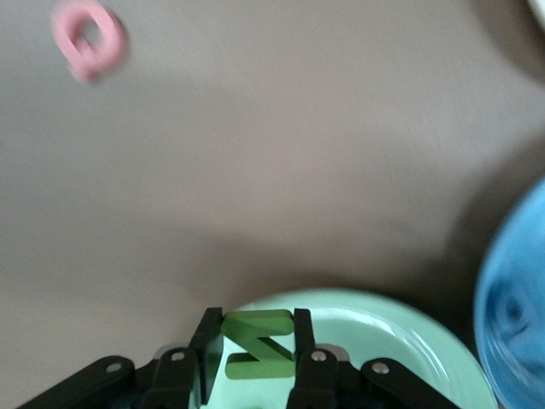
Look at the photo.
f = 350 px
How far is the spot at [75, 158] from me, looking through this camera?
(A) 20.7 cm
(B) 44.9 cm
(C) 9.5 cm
(A)
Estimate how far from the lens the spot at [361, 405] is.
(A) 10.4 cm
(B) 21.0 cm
(A)
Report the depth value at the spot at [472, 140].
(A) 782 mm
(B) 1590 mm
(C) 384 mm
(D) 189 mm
(D)
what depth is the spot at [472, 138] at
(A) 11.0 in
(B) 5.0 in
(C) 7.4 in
(C)
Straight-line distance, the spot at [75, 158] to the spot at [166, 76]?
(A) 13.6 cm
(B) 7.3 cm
(B)
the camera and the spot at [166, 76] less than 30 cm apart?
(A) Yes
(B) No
(A)
